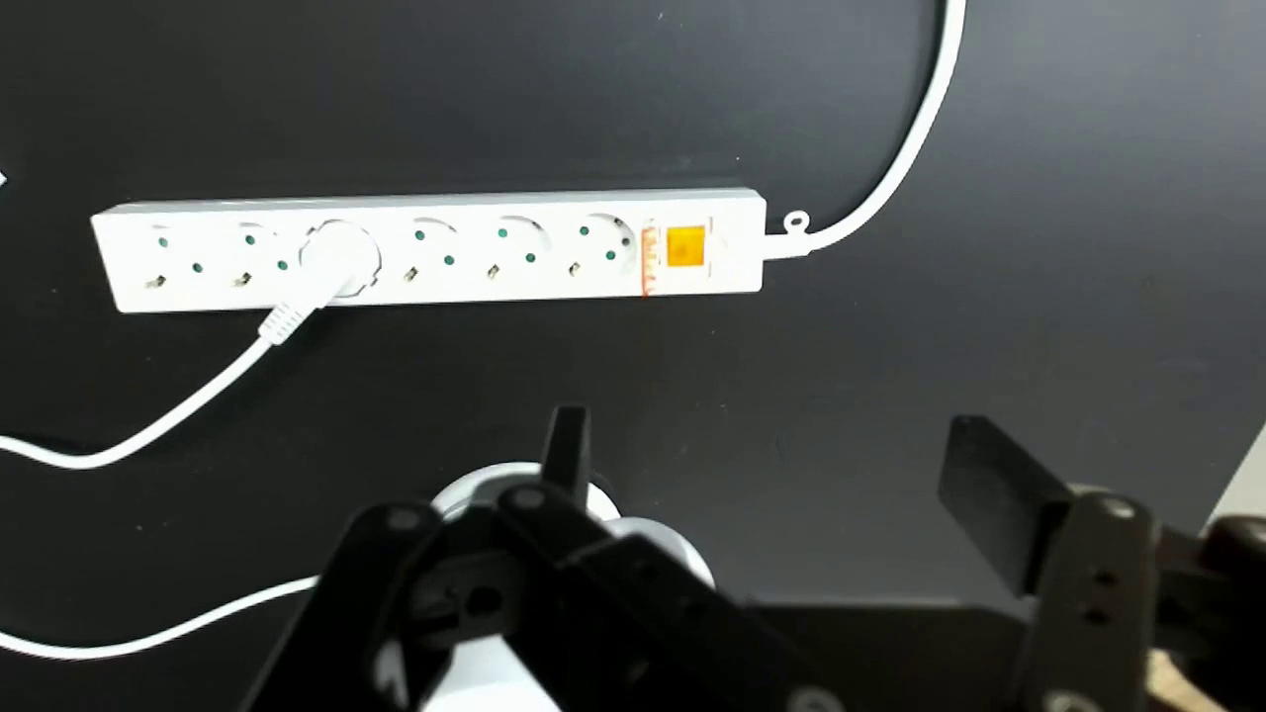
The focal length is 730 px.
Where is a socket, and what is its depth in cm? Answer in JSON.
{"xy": [200, 255], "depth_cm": 35.9}
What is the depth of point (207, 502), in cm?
43.9
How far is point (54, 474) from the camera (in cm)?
42.5
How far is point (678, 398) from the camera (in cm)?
44.1
